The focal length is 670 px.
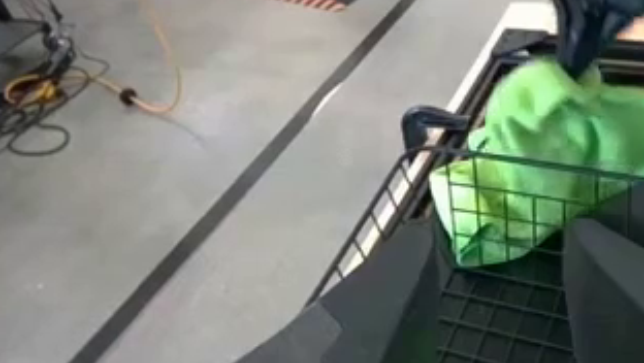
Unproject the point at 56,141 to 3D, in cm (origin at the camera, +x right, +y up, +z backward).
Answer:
(-98.4, 16.1, -273.7)

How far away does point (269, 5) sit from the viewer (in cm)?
318.3

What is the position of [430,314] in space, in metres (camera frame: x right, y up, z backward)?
(0.015, -0.018, -0.090)

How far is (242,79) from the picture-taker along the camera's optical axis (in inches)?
107.66

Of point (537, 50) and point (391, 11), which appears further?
point (391, 11)

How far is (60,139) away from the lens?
2.742 m

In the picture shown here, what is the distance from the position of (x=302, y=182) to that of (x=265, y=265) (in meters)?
0.333

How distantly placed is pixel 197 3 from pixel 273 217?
1.726 meters

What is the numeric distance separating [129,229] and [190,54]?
3.426 feet

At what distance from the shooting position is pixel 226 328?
1797mm

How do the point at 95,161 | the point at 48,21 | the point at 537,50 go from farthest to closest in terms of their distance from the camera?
the point at 48,21
the point at 95,161
the point at 537,50

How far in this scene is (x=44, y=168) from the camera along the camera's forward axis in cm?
260.7

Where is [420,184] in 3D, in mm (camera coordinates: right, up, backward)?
(105, -3, -700)

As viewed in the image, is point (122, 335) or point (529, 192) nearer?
point (529, 192)

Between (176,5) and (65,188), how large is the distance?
4.313 feet

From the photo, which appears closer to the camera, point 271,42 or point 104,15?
point 271,42

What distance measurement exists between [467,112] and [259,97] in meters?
1.891

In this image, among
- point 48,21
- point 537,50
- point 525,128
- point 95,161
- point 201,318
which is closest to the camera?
point 525,128

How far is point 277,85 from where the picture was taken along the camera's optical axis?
2624 mm

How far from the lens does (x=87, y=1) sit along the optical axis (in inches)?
147.01

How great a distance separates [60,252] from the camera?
2.225m

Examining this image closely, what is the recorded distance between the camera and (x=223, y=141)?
2439mm

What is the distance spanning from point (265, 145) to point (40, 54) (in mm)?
1464
